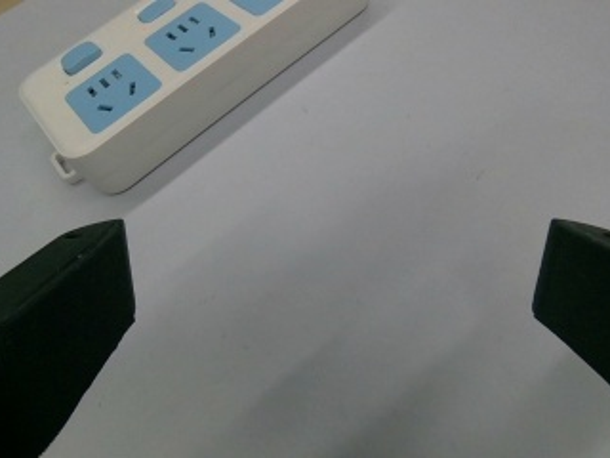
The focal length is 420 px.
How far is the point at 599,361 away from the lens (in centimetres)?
7.8

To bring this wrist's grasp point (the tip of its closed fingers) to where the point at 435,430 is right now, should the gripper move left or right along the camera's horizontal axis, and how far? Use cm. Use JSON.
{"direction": "right", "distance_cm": 2.9}

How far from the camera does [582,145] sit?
0.154m

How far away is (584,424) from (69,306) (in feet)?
0.435

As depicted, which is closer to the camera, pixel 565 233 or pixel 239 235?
pixel 565 233

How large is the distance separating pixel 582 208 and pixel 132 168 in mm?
174

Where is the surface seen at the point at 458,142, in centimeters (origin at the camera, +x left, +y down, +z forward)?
(-6.1, -3.5, 16.5)

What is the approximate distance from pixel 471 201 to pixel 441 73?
0.218 ft

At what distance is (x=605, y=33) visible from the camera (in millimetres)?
177

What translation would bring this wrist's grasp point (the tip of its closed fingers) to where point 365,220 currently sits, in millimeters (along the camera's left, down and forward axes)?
(-13, -11, 42)

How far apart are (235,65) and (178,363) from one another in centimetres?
12.3

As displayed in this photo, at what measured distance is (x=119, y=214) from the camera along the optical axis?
0.178 m

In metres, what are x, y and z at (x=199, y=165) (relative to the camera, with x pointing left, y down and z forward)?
(0.047, -0.028, 0.183)

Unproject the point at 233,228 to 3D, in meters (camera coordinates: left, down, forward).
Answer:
(0.028, 0.000, 0.165)

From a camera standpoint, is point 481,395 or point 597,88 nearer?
point 481,395

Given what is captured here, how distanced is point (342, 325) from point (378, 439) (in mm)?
36

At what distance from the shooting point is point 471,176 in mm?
156

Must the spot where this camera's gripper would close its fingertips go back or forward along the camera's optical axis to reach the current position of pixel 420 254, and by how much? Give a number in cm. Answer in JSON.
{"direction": "forward", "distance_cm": 3.2}

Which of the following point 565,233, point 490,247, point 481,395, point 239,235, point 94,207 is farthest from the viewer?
point 94,207

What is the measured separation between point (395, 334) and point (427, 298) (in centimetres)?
1.7

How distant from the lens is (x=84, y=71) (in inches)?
7.21

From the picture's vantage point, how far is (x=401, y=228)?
15.2 cm

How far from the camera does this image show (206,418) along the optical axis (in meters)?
0.133

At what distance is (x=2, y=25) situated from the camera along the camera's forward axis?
27.4 cm

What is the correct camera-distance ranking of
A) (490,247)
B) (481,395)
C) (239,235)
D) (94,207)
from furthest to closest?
(94,207) → (239,235) → (490,247) → (481,395)

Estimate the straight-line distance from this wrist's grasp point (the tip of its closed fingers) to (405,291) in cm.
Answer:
3.9

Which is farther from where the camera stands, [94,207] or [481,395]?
[94,207]
